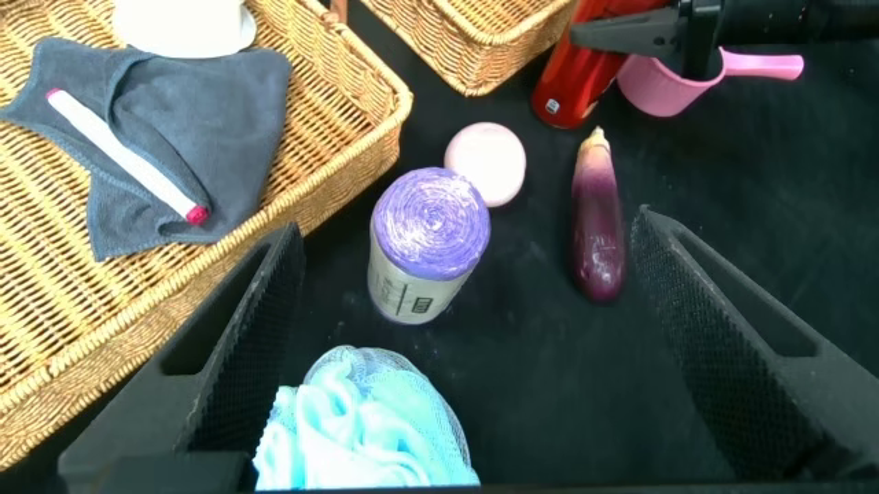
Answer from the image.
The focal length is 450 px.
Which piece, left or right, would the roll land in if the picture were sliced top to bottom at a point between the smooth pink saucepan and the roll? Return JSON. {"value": "left"}
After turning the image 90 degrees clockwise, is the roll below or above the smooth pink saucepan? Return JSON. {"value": "above"}
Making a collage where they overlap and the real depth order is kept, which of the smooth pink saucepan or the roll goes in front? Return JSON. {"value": "the roll"}
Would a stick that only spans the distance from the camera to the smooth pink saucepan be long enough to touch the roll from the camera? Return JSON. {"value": "yes"}
